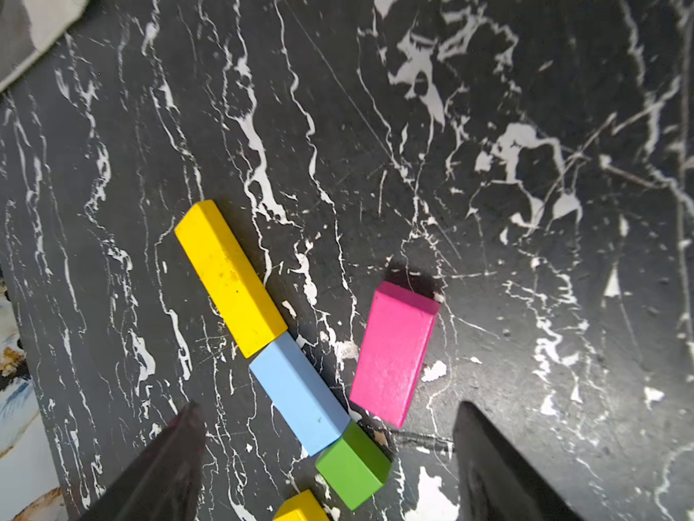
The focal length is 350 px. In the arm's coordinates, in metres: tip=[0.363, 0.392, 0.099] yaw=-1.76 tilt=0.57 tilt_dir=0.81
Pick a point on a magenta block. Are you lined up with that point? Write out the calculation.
Magenta block: pixel (402, 312)
Spot straight below the gripper: (405, 320)
Offset right in the picture ~ -0.001 m
Offset up in the picture ~ 0.004 m
Picture right, in the arm's axes = (cos(yaw), sin(yaw)) = (cos(-1.76), sin(-1.76)) = (-0.188, -0.982)
Picture up, in the arm's axes = (-sin(yaw), cos(yaw)) = (0.982, -0.188)
Move = offset right * picture right + offset up * picture up = -0.001 * (-0.188, -0.982) + 0.004 * (0.982, -0.188) = (0.004, 0.000) m
New position = tip + move = (0.363, 0.392) + (0.004, 0.000) = (0.367, 0.392) m
Length of the move = sqrt(0.004**2 + 0.000**2) = 0.004 m
Lined up (within 0.02 m)? 0.004 < 0.02, so yes
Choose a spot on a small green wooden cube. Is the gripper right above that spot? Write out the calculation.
Small green wooden cube: pixel (354, 465)
Spot straight below the gripper: (405, 320)
Offset right in the picture ~ -0.024 m
Offset up in the picture ~ -0.082 m
Picture right, in the arm's axes = (cos(yaw), sin(yaw)) = (cos(-1.76), sin(-1.76)) = (-0.188, -0.982)
Picture up, in the arm's axes = (-sin(yaw), cos(yaw)) = (0.982, -0.188)
Move = offset right * picture right + offset up * picture up = -0.024 * (-0.188, -0.982) + (-0.082) * (0.982, -0.188) = (-0.076, 0.039) m
New position = tip + move = (0.363, 0.392) + (-0.076, 0.039) = (0.287, 0.431) m
Length of the move = sqrt((-0.076)**2 + 0.039**2) = 0.085 m
Lined up (within 0.02 m)? 0.085 >= 0.02, so no
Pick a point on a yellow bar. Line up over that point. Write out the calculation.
Yellow bar: pixel (223, 266)
Spot straight below the gripper: (405, 320)
Offset right in the picture ~ -0.109 m
Offset up in the picture ~ 0.007 m
Picture right, in the arm's axes = (cos(yaw), sin(yaw)) = (cos(-1.76), sin(-1.76)) = (-0.188, -0.982)
Picture up, in the arm's axes = (-sin(yaw), cos(yaw)) = (0.982, -0.188)
Move = offset right * picture right + offset up * picture up = -0.109 * (-0.188, -0.982) + 0.007 * (0.982, -0.188) = (0.027, 0.106) m
New position = tip + move = (0.363, 0.392) + (0.027, 0.106) = (0.390, 0.498) m
Length of the move = sqrt(0.027**2 + 0.106**2) = 0.109 m
Already lined up (within 0.02 m)? 0.109 >= 0.02, so no
